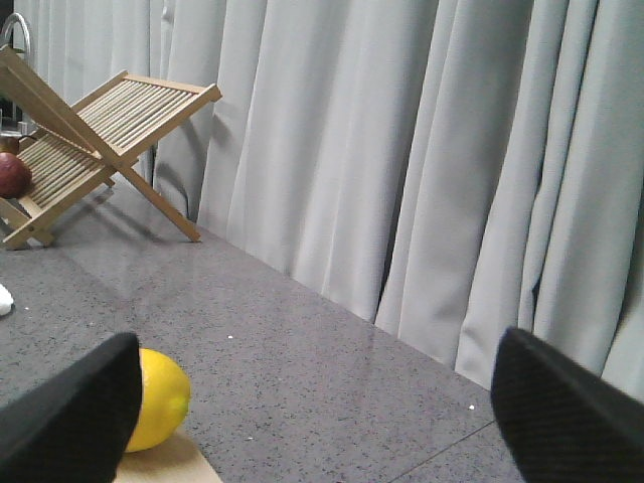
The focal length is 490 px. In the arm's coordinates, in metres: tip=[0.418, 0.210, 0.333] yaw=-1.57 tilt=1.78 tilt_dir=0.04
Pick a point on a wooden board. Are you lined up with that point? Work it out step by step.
Wooden board: at (175, 462)
Going straight down, the gripper lands: below the image
Offset right in the image ≈ -0.073 m
Offset up in the image ≈ 0.195 m
Image right, in the arm's axes = (cos(yaw), sin(yaw)) = (cos(-1.57), sin(-1.57)) = (0.001, -1.000)
Image up, in the arm's axes = (-sin(yaw), cos(yaw)) = (1.000, 0.001)
Move = offset right * image right + offset up * image up = -0.073 * (0.001, -1.000) + 0.195 * (1.000, 0.001) = (0.195, 0.073) m
Target = tip + move = (0.418, 0.210) + (0.195, 0.073) = (0.613, 0.283) m
Length of the move = sqrt(0.195^2 + 0.073^2) = 0.208 m
Lined up (within 0.02 m)? 0.208 >= 0.02, so no
